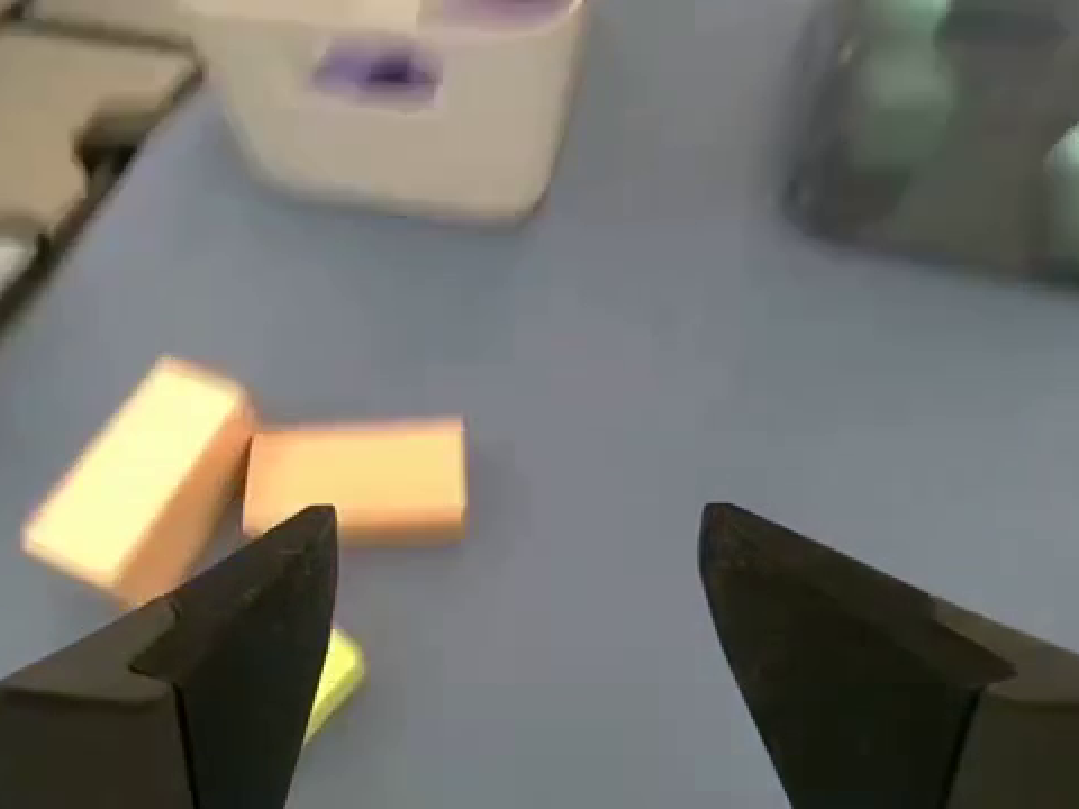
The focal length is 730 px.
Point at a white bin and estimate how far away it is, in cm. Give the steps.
Location: (401, 97)
Edge pixels: (225, 110), (567, 110)
Span in pixels = 567 - 225 = 342 px
Physical span ~ 11.9 cm
Depth = focal length * physical span / span in pixels = 730 * 11.9 / 342 = 25.4 cm
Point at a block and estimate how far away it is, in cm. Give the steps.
Location: (120, 526)
Edge pixels: (89, 584), (205, 374)
Span in pixels = sqrt((205 - 89)**2 + (584 - 374)**2) = 240 px
Physical span ~ 6.1 cm
Depth = focal length * physical span / span in pixels = 730 * 6.1 / 240 = 18.6 cm
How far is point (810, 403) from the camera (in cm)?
22.2
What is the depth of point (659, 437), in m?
0.218
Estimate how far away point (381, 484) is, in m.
0.196
